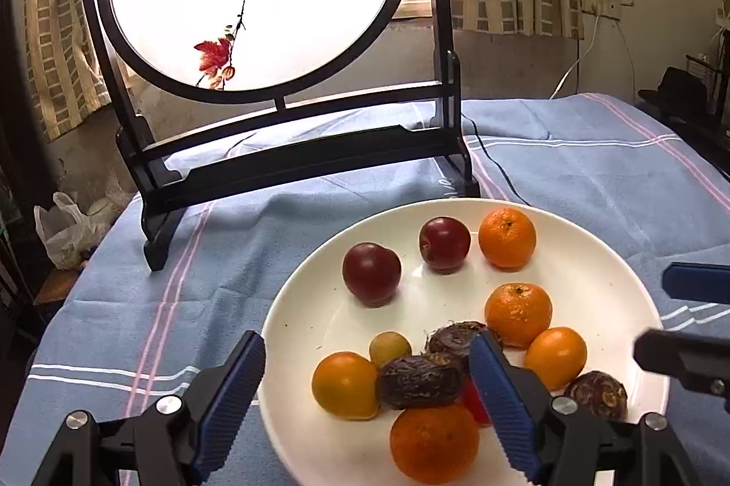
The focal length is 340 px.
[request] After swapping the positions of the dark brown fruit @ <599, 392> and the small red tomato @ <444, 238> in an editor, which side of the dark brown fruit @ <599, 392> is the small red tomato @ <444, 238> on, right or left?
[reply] Right.
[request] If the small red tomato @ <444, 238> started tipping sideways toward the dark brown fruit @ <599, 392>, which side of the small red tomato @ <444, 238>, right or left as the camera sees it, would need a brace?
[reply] Right.
